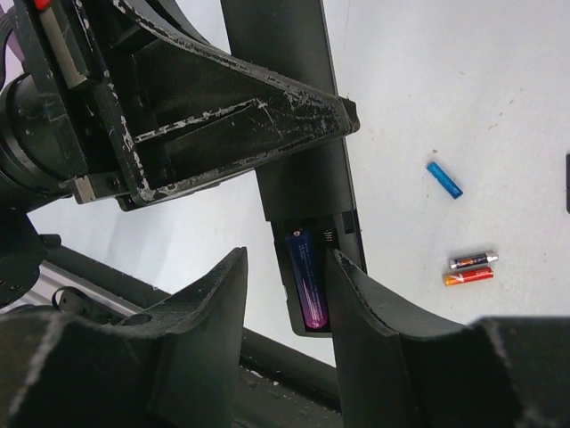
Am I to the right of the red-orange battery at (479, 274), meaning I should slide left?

no

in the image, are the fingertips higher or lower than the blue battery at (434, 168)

The fingertips are lower in the image.

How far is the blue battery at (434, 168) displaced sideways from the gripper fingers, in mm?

I'd say 147 millimeters right.

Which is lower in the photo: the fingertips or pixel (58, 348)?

Pixel (58, 348) is lower in the photo.

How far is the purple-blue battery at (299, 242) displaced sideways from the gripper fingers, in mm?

About 6 millimeters right.

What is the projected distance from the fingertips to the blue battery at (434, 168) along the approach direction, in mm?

Around 176 millimeters to go.

